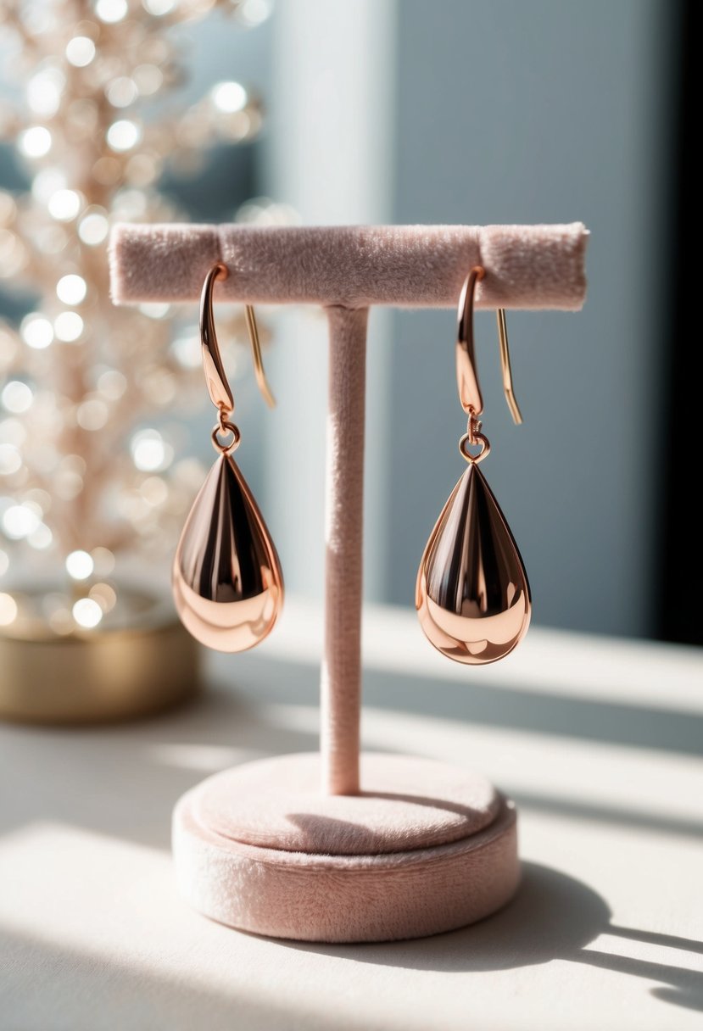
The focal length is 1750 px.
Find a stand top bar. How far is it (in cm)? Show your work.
Position in the image: (353, 263)
Opposite edges: (114, 263), (583, 263)
Size in pixels = 583 - 114 = 469 px
Physical size: about 5.7 cm
Depth = focal length * physical size / size in pixels = 1750 * 5.7 / 469 = 21.3 cm
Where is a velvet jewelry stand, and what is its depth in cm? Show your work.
Position in the image: (343, 800)
Opposite edges: (343, 939), (353, 228)
Size in pixels = sqrt((353 - 343)^2 + (939 - 228)^2) = 711 px
Physical size: about 8.7 cm
Depth = focal length * physical size / size in pixels = 1750 * 8.7 / 711 = 21.4 cm
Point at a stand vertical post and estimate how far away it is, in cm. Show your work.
Position in the image: (341, 553)
Opposite edges: (341, 792), (345, 309)
Size in pixels = sqrt((345 - 341)^2 + (792 - 309)^2) = 483 px
Physical size: about 6.2 cm
Depth = focal length * physical size / size in pixels = 1750 * 6.2 / 483 = 22.5 cm
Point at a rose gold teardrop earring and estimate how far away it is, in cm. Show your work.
Position in the image: (474, 532)
Opposite edges: (471, 662), (477, 266)
Size in pixels = sqrt((477 - 471)^2 + (662 - 266)^2) = 396 px
Physical size: about 4.6 cm
Depth = focal length * physical size / size in pixels = 1750 * 4.6 / 396 = 20.3 cm
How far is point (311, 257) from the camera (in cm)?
21.2
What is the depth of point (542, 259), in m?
0.20
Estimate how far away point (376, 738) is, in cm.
29.3
